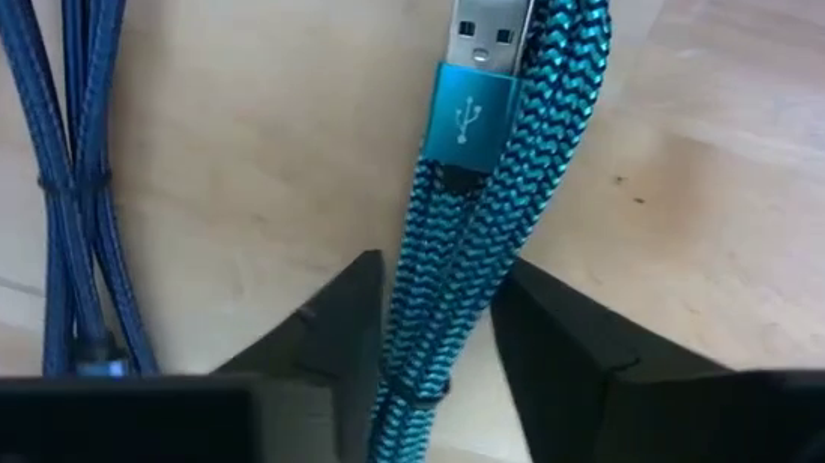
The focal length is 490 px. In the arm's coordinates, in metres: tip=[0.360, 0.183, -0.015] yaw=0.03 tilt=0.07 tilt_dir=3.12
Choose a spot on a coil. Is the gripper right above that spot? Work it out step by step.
Coil: at (432, 302)
Spot straight below the gripper: (446, 276)
Offset right in the picture ≈ -0.004 m
Offset up in the picture ≈ 0.007 m (as if seen from straight overhead; perspective puts the point's pixel below the landing spot)
Picture right, in the arm's axes = (cos(yaw), sin(yaw)) = (cos(0.03), sin(0.03)) = (1.000, 0.030)
Picture up, in the arm's axes = (-sin(yaw), cos(yaw)) = (-0.030, 1.000)
Move = offset right × picture right + offset up × picture up = -0.004 × (1.000, 0.030) + 0.007 × (-0.030, 1.000) = (-0.004, 0.007) m
New position = tip + move = (0.360, 0.183) + (-0.004, 0.007) = (0.356, 0.190) m
Length of the move = √((-0.004)² + 0.007²) = 0.008 m
Lined up (within 0.02 m)? 0.008 < 0.02, so yes
